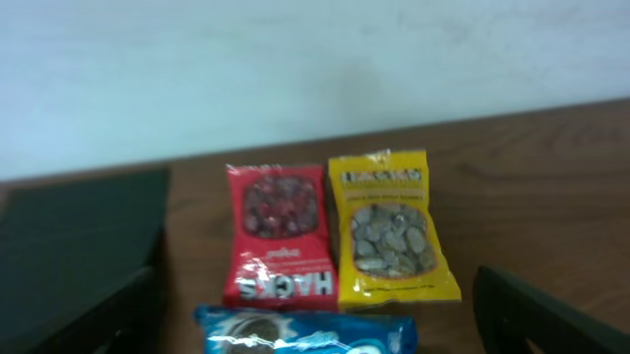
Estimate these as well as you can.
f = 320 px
**Question:** Work out how far the gripper fingertips are from the blue packet near (248, 330). (Unit: millimetres)
**Answer:** 190 millimetres.

**Question:** How far to go forward till I'm level with the yellow packet near (392, 264), in millimetres?
**Answer:** 166 millimetres.

**Question:** What's the forward offset of the red packet near (283, 273) from the fingertips along the tool axis, in millimetres?
**Answer:** 162 millimetres.

**Question:** How much lateral travel brings the tool tip in line with the red packet near (283, 273), in millimetres?
**Answer:** Left by 28 millimetres.

**Question:** How far to the side of the end effector does the yellow packet near (392, 264) lie, in millimetres?
**Answer:** Right by 74 millimetres.

